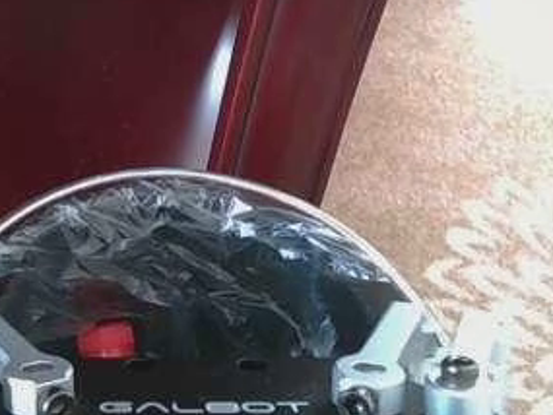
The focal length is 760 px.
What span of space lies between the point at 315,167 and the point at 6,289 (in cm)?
21.0

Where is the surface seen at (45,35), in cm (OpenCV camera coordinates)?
(-21.3, -15.9, 67.4)

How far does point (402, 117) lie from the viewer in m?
0.86

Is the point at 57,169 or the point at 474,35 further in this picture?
the point at 474,35

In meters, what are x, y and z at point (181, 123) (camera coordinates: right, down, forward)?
(-0.082, -0.073, 0.652)

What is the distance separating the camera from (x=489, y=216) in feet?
2.63

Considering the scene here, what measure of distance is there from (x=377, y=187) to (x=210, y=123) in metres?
0.21

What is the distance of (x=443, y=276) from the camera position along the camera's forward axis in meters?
0.74

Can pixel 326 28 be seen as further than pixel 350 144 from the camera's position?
No

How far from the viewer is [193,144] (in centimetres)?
64.0

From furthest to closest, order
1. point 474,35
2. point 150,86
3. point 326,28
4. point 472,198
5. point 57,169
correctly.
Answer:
point 474,35 > point 472,198 > point 150,86 > point 57,169 > point 326,28

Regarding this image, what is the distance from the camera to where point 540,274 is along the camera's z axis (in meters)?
0.77

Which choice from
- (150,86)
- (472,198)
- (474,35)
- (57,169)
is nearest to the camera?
(57,169)

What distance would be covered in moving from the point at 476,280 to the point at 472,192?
109mm

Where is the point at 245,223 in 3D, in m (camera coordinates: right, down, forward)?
(-0.016, 0.008, 0.376)

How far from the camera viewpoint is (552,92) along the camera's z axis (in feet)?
3.16

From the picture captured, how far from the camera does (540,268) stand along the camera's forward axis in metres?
0.78

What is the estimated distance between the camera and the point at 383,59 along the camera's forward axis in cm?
91.9

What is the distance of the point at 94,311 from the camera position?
0.39 meters

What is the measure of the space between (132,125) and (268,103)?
0.23 m

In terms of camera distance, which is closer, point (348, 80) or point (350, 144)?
point (348, 80)

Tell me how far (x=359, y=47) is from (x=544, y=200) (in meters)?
0.48

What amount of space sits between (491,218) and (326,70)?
0.42m
